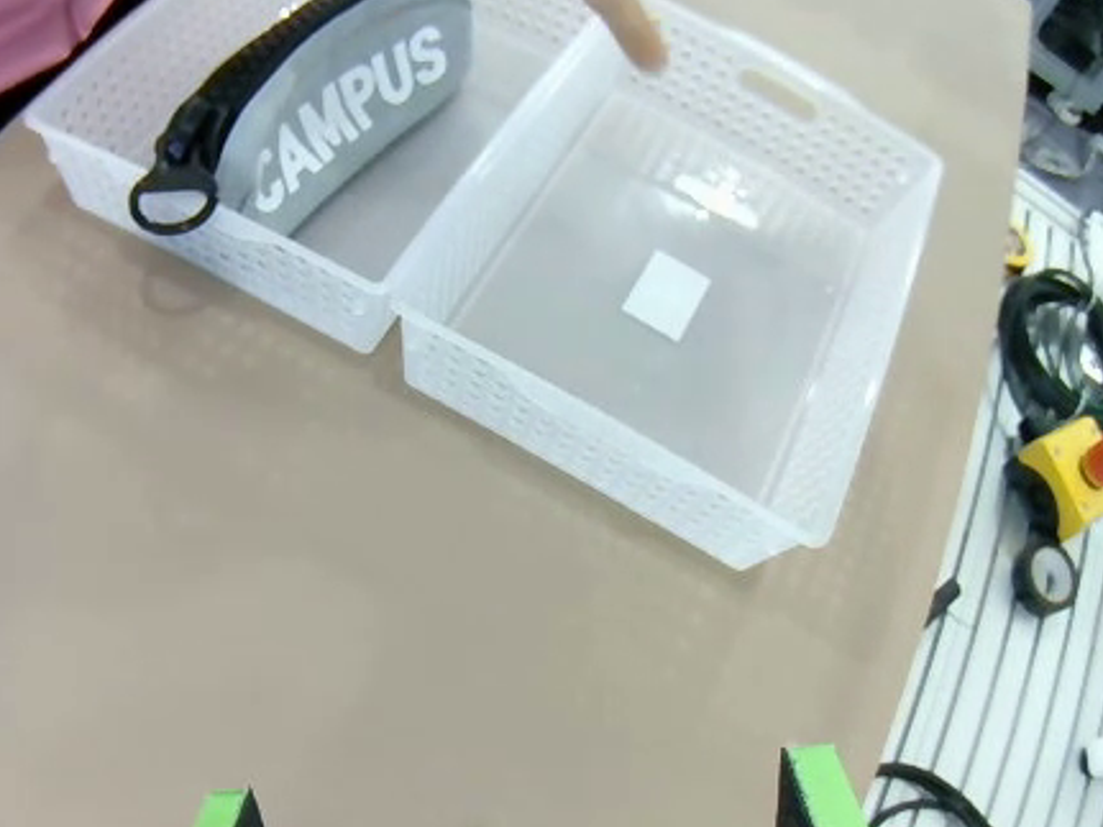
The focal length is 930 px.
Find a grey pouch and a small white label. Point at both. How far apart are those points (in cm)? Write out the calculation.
Grey pouch: at (318, 93), depth ≈ 43.9 cm
Small white label: at (666, 298), depth ≈ 48.8 cm
Offset across the image ≈ 21.1 cm
Depth offset = 48.8 − 43.9 = 4.9 cm
Straight-line distance = √(offset across the image² + depth offset²) = √(21.1² + 4.9²) = 21.7 cm
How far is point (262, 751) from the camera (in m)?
0.389
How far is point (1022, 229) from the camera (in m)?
0.716
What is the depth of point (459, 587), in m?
0.422
